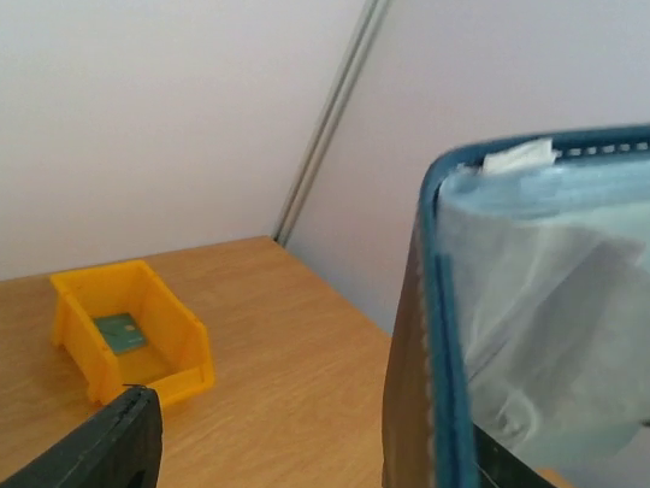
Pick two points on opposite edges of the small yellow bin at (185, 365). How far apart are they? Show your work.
Actual size ≈ 15.1 cm
Edge pixels: (67, 349), (203, 325)
Size in pixels = √((203 − 67)² + (349 − 325)²) = 138 px
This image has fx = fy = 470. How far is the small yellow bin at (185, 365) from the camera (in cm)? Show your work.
Depth = focal length × actual size ÷ size in pixels = 470 × 15.1 ÷ 138 = 51.4 cm
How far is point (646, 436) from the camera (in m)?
0.625
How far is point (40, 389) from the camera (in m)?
0.481
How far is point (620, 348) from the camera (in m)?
0.105
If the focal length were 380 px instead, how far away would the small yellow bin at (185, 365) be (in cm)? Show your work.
Depth = focal length × actual size ÷ size in pixels = 380 × 15.1 ÷ 138 = 41.6 cm
